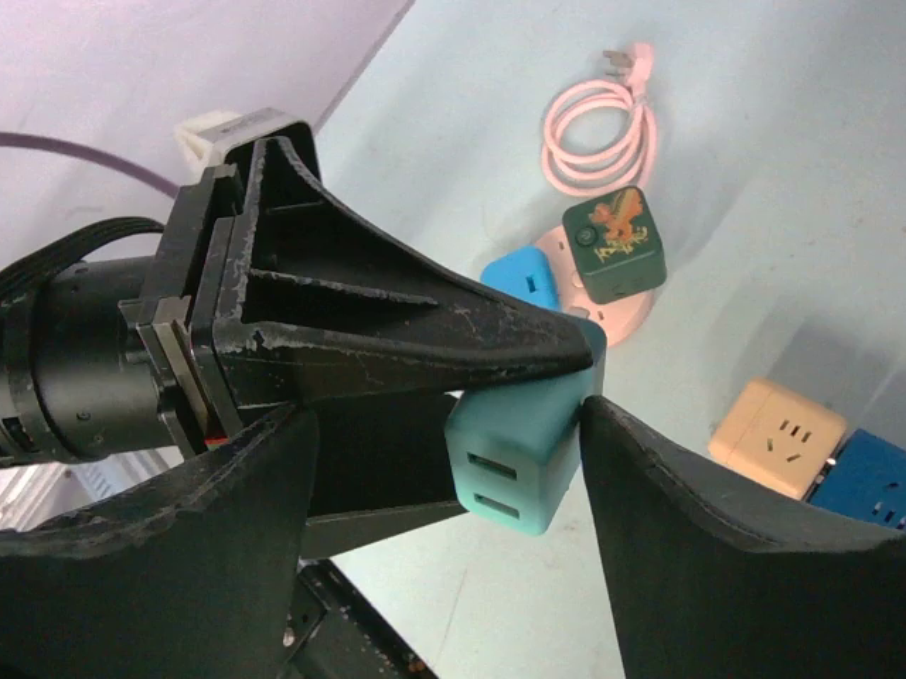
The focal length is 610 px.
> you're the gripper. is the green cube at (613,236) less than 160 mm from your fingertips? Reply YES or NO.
NO
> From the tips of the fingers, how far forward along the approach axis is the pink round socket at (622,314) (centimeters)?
That'd be 21.5 cm.
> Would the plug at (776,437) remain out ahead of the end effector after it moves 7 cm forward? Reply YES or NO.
YES
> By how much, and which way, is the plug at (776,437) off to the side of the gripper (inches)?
7.5 in to the right or so.
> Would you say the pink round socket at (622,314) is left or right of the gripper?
right
